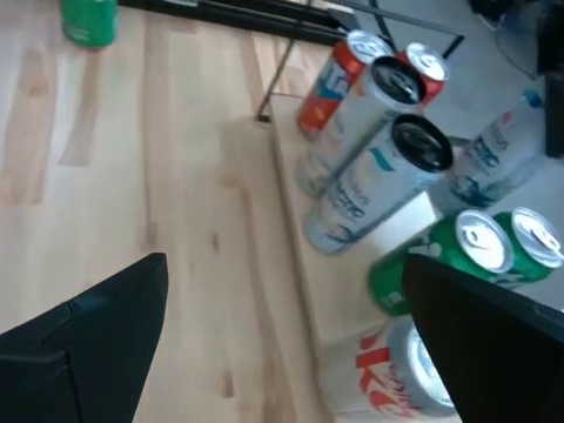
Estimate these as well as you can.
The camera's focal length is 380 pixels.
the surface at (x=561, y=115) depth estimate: 0.266 meters
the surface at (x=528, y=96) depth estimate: 0.303 meters
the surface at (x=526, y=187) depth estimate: 2.171 meters
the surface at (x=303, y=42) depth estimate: 0.638 meters
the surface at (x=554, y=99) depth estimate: 0.256 meters
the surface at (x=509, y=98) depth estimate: 2.593 meters
